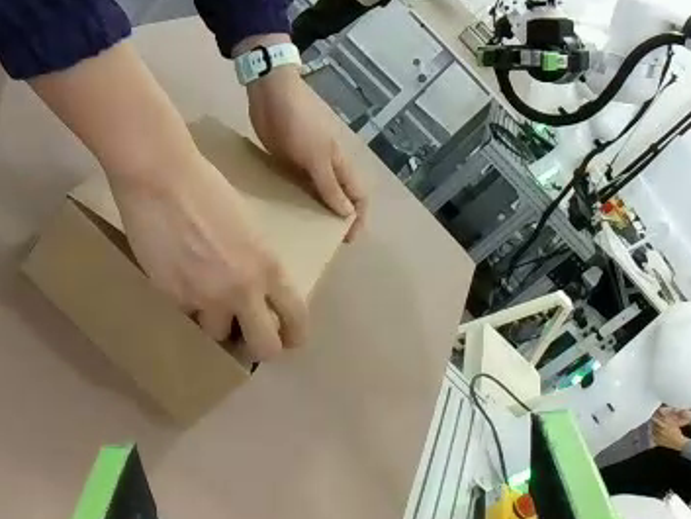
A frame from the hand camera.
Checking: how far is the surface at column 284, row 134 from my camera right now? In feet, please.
Depth: 2.2 ft.
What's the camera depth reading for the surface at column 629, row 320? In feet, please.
8.8 ft from the camera.
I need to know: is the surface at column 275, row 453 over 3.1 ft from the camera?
no
